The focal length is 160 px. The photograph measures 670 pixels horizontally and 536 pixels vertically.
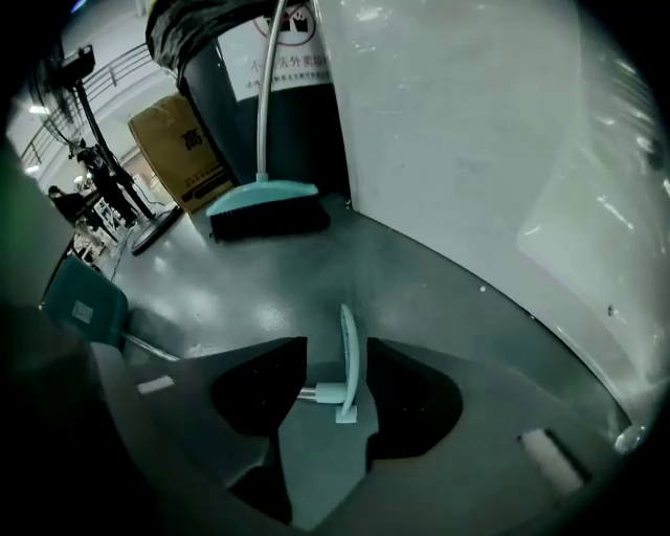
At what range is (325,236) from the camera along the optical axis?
29.2 cm

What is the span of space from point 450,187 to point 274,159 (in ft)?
0.920

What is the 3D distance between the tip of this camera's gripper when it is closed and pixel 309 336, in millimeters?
91

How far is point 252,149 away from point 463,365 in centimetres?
42.9

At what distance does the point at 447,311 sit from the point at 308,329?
181mm

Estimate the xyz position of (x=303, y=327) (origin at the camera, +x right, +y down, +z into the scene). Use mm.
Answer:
(-43, 80, 194)

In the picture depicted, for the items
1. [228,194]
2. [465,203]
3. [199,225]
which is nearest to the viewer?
[465,203]

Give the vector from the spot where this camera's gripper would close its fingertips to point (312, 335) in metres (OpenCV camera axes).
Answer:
(-0.023, 0.035, 0.079)

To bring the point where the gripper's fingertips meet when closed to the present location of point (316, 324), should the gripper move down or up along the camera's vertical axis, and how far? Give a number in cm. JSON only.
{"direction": "down", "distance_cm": 2.2}

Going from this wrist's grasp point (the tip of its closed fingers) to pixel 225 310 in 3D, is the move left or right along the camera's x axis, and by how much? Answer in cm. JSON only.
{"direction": "left", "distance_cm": 17.6}

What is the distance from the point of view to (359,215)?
12.53 inches

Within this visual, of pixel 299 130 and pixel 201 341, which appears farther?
pixel 299 130

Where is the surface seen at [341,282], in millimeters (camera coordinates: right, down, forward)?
(7, 25, 227)

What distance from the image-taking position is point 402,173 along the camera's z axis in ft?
0.641

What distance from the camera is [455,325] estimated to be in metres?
0.163

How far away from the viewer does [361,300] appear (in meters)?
0.205

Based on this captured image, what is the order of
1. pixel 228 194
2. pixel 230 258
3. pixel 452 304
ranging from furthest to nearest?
1. pixel 230 258
2. pixel 228 194
3. pixel 452 304

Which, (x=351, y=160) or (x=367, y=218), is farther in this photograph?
(x=367, y=218)

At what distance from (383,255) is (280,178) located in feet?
0.775

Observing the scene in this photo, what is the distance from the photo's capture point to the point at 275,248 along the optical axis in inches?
11.50

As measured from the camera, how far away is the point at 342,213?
0.328 metres

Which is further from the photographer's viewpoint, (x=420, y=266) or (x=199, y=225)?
(x=199, y=225)

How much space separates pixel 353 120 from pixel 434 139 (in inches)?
4.83

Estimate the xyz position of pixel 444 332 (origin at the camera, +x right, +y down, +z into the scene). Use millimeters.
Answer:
(130, 82, 161)

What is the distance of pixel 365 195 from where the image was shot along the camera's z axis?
276 millimetres

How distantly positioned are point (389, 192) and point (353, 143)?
3.86 inches

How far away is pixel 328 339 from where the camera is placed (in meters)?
0.180
